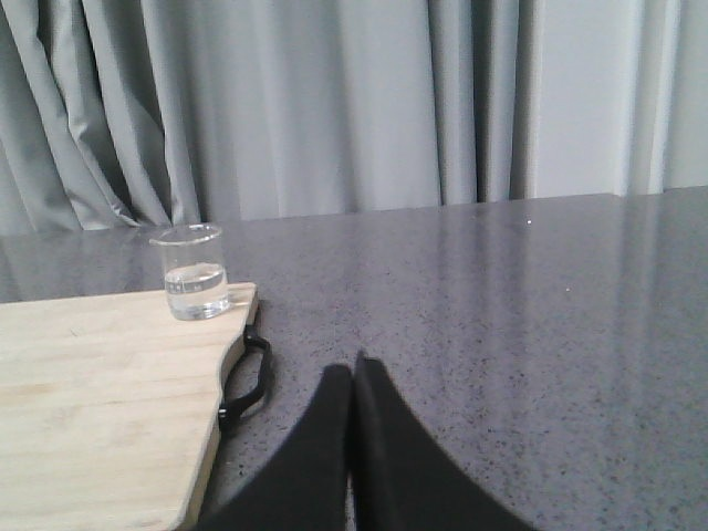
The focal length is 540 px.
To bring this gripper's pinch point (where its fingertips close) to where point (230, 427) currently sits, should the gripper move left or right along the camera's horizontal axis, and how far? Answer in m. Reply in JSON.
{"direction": "left", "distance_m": 0.070}

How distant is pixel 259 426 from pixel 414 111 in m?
0.540

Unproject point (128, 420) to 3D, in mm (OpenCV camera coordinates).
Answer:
(-118, 86, 281)

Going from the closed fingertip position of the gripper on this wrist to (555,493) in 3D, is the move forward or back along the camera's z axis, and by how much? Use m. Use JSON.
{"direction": "forward", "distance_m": 0.122}

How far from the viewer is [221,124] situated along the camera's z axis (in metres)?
0.769

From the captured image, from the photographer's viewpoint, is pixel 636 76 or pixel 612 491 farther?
pixel 636 76

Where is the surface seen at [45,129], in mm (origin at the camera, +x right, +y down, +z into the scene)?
(-416, -165, 729)

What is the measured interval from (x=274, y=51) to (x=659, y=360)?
57.2 centimetres

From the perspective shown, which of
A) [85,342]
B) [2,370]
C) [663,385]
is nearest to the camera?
[663,385]

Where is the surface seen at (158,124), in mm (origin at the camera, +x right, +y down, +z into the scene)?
(-272, -176, 744)

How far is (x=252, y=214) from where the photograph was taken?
79.6 cm

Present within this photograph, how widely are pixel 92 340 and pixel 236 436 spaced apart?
15.3 centimetres

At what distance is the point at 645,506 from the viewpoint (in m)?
0.230

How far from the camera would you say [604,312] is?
0.408 metres

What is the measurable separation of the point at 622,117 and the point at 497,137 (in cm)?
16.4

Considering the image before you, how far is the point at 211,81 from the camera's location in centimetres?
75.1

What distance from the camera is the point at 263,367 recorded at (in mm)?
342

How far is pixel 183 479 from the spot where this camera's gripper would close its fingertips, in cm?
15.6

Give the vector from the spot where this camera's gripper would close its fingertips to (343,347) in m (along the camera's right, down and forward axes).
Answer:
(-0.011, 0.035, 0.264)

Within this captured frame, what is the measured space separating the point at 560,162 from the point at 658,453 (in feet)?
1.864

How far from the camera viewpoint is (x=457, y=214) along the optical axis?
0.726 m

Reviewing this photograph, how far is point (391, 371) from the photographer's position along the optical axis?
0.347 m

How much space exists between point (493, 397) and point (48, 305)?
0.363m

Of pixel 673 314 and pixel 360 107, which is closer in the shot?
pixel 673 314

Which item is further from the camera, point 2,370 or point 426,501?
point 2,370

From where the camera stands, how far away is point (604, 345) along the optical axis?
0.360m

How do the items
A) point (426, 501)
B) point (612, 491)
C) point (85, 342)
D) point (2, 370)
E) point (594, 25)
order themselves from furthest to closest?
1. point (594, 25)
2. point (85, 342)
3. point (2, 370)
4. point (612, 491)
5. point (426, 501)
